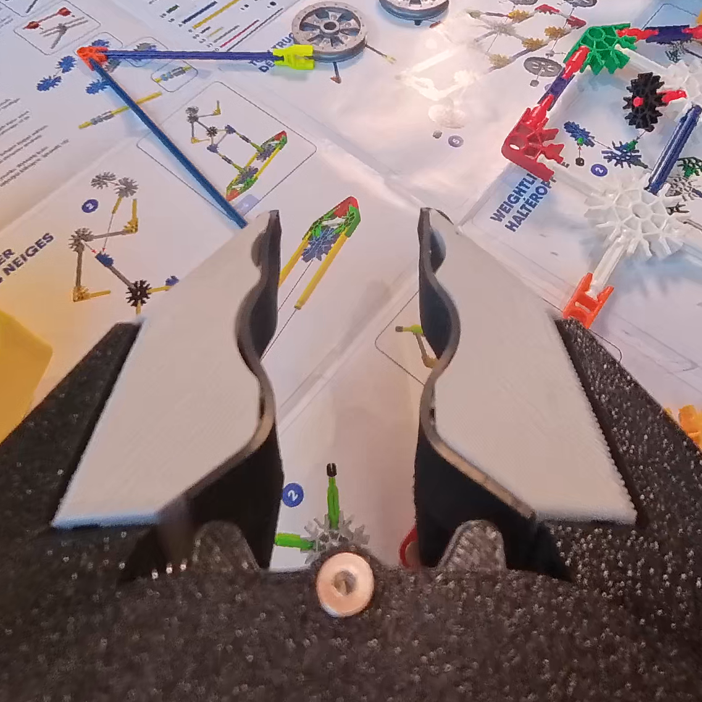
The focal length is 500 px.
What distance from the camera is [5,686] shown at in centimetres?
5.2

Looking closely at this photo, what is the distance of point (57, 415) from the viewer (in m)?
0.079

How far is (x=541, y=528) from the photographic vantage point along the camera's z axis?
0.067m

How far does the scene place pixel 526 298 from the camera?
0.326ft

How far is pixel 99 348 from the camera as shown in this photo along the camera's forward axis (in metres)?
0.089

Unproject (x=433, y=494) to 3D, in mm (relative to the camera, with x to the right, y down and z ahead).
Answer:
(13, 21, 81)

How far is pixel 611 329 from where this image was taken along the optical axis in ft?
0.584

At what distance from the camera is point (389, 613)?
5.6 cm

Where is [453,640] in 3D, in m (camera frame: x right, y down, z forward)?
(0.010, 0.027, 0.053)

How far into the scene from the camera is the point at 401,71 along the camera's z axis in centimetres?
22.2

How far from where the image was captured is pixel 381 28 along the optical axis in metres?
0.232
